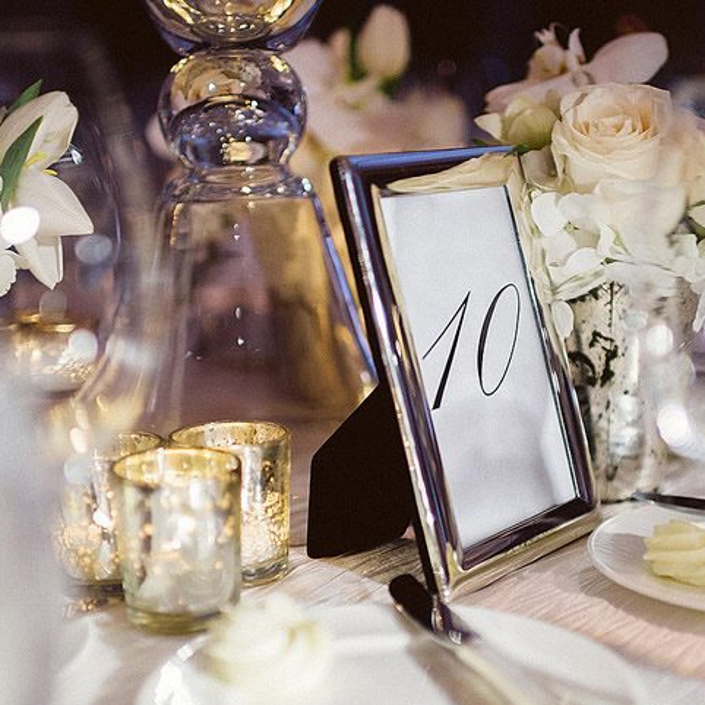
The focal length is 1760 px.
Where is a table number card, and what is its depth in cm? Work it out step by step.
Location: (449, 386)
Opposite edges: (423, 154), (471, 588)
Apparent span = √((471 − 423)² + (588 − 154)²) = 437 px
Physical span ≈ 18.0 cm
Distance from the camera = focal length × physical span / apparent span = 1760 × 18.0 / 437 = 72.5 cm
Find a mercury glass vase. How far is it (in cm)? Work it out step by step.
Location: (622, 385)
Opposite edges: (619, 499), (622, 285)
Apparent span = √((622 − 619)² + (499 − 285)²) = 214 px
Physical span ≈ 10.0 cm
Distance from the camera = focal length × physical span / apparent span = 1760 × 10.0 / 214 = 82.2 cm
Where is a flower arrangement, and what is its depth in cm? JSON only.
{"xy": [645, 183], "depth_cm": 79.0}
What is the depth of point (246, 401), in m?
0.766
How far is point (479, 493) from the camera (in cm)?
71.6
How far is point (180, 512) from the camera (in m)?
0.650
